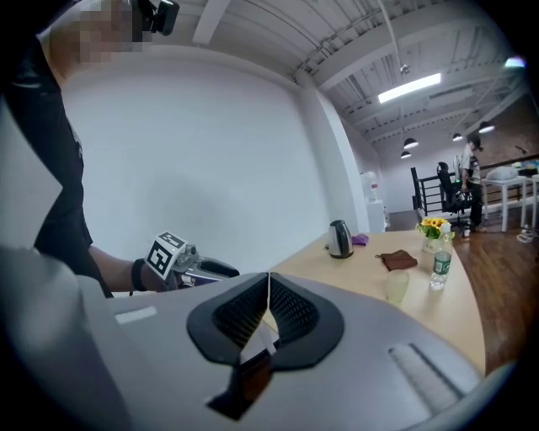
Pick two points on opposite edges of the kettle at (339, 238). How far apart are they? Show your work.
Actual span ≈ 13.5 cm
Edges: (327, 241), (350, 237)
Span in pixels = √((350 - 327)² + (241 - 237)²) = 23 px
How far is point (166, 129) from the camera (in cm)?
53.0
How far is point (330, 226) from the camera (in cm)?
73.9
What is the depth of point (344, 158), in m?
1.229
